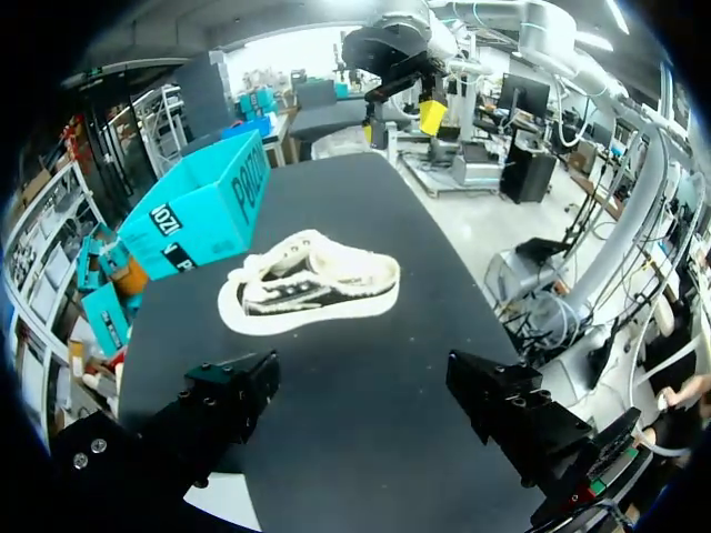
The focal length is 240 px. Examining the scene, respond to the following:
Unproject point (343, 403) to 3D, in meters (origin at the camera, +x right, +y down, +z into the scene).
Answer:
(-0.021, 0.151, 0.242)

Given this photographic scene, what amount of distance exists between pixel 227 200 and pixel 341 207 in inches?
9.64

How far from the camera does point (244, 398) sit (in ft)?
0.216

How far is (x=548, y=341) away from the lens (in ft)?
2.486

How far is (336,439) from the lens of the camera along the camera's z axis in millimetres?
213

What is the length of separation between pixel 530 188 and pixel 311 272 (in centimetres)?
224.9

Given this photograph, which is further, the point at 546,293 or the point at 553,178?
the point at 553,178

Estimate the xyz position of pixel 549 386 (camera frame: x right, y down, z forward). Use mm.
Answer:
(768, 468, 649)

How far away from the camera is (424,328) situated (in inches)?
11.81

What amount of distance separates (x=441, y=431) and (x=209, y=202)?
465 millimetres

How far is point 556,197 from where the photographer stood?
1917mm

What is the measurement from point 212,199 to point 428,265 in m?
0.374

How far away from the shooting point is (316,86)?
1626mm

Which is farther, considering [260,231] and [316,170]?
[316,170]

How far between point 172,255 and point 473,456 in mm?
596

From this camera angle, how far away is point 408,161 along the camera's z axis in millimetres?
2157

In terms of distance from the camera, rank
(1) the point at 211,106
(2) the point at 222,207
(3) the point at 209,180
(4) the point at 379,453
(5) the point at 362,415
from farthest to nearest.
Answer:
(1) the point at 211,106 → (3) the point at 209,180 → (2) the point at 222,207 → (5) the point at 362,415 → (4) the point at 379,453

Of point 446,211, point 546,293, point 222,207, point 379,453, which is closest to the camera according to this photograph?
point 379,453

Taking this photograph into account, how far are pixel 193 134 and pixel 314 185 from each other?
144.9 cm

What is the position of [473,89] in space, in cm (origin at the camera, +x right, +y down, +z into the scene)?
(93.1, -153.8, 134.4)

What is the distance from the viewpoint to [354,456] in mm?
198

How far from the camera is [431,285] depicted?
1.132ft

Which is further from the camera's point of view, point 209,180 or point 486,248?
point 486,248
